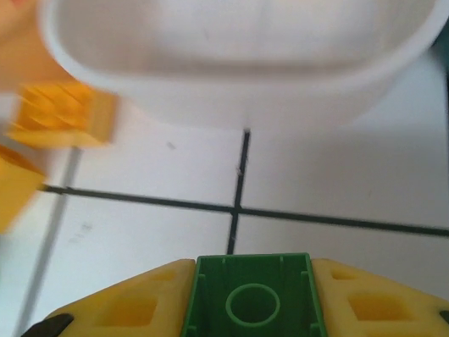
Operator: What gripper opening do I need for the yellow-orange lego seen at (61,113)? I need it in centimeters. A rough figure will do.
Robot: 4 centimeters.
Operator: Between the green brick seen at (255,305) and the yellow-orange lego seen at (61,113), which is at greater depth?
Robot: The yellow-orange lego.
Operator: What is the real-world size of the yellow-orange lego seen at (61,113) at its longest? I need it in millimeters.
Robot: 51 millimeters.
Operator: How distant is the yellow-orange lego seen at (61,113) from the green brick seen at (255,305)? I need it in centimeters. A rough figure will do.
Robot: 15 centimeters.
